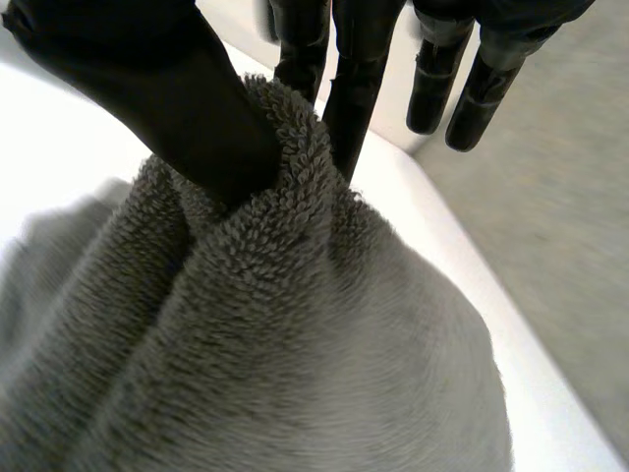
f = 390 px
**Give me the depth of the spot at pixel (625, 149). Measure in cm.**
approximately 55.7cm

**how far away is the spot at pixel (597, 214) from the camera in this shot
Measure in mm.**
approximately 567mm

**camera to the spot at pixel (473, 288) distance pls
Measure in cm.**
approximately 64.4cm

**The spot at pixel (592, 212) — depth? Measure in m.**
approximately 0.573m

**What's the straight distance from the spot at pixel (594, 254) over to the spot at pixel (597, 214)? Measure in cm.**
approximately 5.9cm

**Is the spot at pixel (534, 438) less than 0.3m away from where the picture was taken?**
no

